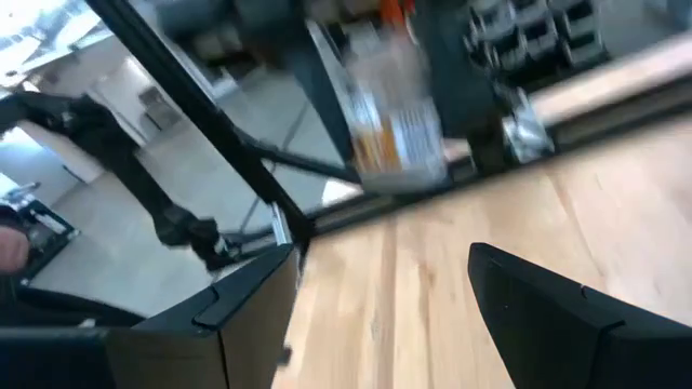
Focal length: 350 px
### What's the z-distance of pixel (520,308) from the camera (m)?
The depth is 0.079 metres.

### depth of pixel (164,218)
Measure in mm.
I'd say 695 millimetres.

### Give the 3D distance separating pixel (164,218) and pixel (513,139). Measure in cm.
Roughly 65.2 centimetres.

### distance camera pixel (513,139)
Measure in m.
It's 0.523 metres away.

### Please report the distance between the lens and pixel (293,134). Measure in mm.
3551 millimetres from the camera.

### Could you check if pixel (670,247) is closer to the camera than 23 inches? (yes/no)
yes

